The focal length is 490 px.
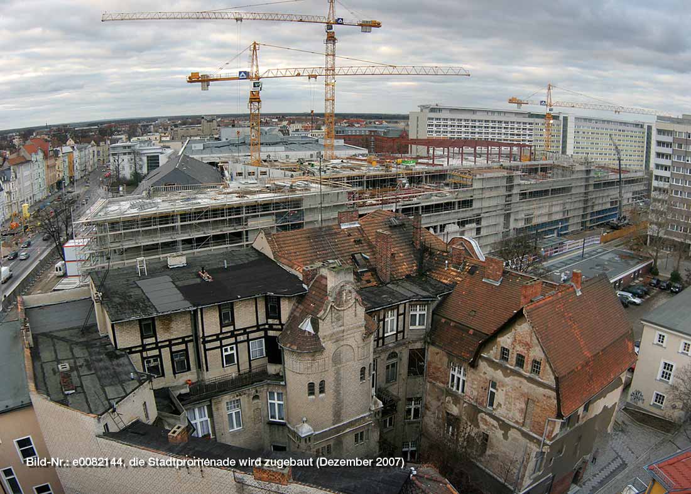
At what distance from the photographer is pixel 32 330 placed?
83.1 ft

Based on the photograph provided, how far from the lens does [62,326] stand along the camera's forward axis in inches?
1035

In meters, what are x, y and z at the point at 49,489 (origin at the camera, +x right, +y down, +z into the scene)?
(-13.78, 11.31, 22.89)

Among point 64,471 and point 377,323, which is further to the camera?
point 377,323

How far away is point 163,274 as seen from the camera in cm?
2845

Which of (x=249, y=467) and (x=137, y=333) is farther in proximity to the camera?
(x=137, y=333)

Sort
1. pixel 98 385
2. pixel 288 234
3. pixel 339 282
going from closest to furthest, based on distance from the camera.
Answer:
pixel 98 385, pixel 339 282, pixel 288 234

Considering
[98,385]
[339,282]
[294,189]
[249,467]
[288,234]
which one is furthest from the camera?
[294,189]

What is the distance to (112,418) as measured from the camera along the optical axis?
19344 millimetres

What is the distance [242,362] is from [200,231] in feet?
103

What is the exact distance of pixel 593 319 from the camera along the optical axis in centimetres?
2722

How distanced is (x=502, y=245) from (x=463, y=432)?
168 feet

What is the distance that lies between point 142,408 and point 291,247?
13.0 m

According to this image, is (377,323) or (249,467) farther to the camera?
(377,323)

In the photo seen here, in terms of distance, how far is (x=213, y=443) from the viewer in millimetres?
19859

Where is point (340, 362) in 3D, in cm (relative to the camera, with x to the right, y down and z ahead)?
(-28, 602, 2562)

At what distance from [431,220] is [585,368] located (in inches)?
2096

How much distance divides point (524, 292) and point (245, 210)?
3806 cm

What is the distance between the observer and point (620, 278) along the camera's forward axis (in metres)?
65.1

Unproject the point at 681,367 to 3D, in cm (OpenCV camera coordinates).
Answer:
(2451, 879, 3584)

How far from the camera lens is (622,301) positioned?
60719 millimetres

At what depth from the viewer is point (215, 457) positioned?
1823cm

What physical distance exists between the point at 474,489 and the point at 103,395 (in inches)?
772
